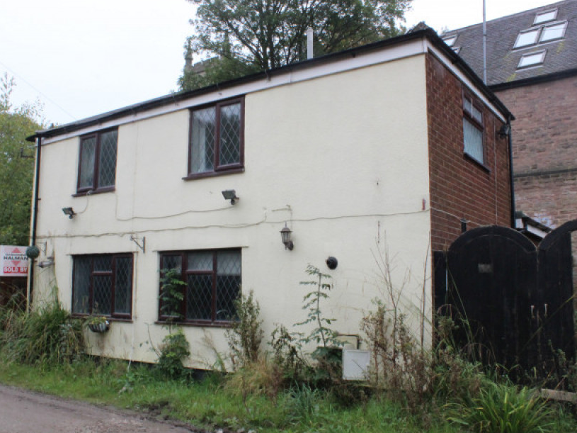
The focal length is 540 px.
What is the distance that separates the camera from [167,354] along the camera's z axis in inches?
344

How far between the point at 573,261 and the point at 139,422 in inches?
213

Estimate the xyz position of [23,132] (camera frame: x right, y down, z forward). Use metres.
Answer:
(-7.80, -2.47, 15.71)

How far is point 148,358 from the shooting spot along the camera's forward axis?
368 inches

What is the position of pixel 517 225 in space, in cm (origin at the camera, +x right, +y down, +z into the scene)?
(455, 18, 1100)

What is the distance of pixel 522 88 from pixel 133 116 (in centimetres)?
1150

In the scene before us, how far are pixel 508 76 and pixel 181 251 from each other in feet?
40.7

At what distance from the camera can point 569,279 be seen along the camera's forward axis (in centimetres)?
595

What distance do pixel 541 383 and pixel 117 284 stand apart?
24.0ft

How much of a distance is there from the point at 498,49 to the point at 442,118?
13228mm

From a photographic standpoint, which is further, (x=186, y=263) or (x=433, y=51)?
(x=186, y=263)

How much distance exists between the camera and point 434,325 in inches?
260

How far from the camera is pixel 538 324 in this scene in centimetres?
606

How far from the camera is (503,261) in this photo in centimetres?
642

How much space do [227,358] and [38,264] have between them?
550cm

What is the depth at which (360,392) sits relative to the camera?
6.60m

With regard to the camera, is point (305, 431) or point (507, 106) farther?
point (507, 106)

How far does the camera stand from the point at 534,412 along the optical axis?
5270mm

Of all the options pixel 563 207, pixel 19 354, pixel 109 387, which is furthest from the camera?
pixel 563 207

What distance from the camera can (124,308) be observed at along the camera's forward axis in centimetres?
995

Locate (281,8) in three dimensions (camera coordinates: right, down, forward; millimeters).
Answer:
(-293, -8385, 21965)

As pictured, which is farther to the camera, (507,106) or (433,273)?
(507,106)

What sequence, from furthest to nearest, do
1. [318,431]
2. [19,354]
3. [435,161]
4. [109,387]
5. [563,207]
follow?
[563,207] > [19,354] > [109,387] > [435,161] > [318,431]
